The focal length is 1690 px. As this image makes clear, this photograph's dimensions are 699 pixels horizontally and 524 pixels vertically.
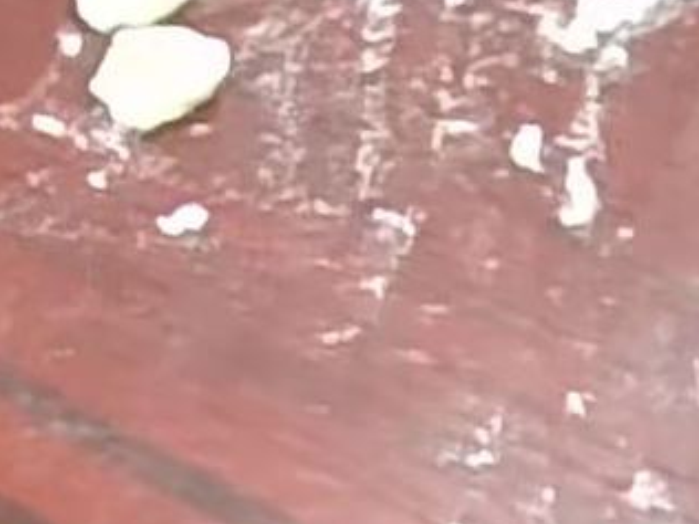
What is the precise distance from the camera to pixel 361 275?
33.7cm

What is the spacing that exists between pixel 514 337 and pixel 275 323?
0.046 meters

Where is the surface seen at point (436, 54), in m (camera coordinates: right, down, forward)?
(0.019, -0.045, 0.371)

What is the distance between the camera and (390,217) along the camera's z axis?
346mm

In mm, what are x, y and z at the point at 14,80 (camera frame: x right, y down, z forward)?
(-73, -39, 364)

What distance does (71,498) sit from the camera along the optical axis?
0.311 m

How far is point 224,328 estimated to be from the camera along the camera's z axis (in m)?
0.331

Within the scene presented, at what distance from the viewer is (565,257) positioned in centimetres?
34.2

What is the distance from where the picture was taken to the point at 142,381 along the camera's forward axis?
32.4cm

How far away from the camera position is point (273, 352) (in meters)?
0.329

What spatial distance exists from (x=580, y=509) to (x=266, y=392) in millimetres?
62

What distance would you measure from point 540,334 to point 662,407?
26 mm

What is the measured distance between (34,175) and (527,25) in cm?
11.3

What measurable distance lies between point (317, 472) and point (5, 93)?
4.38 inches

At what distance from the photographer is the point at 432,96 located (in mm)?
364

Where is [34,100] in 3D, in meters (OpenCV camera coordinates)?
(-0.068, -0.035, 0.361)

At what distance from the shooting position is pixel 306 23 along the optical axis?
1.227 feet

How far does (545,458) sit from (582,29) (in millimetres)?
105
